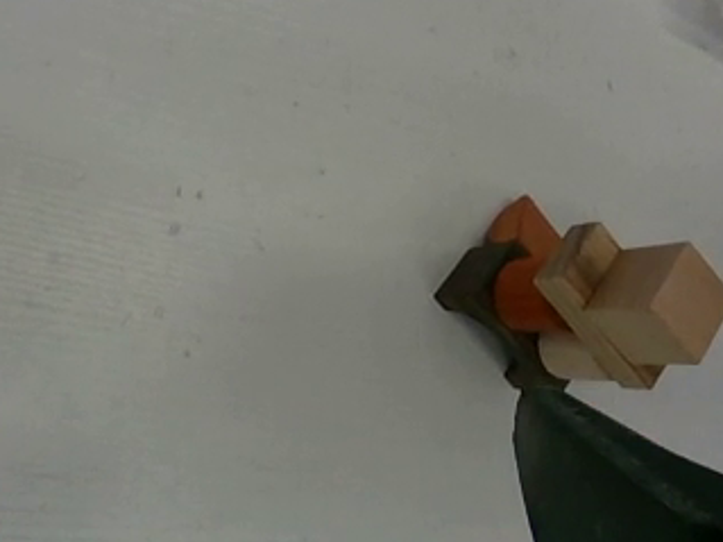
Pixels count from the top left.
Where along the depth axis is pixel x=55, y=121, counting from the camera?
Approx. 29.9 cm.
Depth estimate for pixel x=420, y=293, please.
Approx. 37.4 cm.
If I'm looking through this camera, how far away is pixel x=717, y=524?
Approx. 8.6 cm.
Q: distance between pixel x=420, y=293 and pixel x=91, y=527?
Approx. 16.1 cm.
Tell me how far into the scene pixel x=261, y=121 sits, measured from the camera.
Approx. 34.0 cm.
